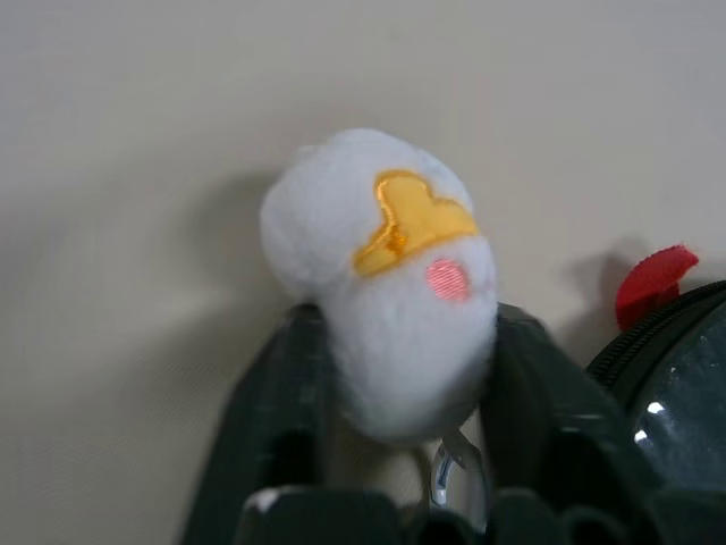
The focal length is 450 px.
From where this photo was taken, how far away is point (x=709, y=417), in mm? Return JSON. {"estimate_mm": 114}
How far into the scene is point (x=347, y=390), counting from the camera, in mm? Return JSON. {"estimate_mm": 78}
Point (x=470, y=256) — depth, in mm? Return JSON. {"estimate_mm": 82}
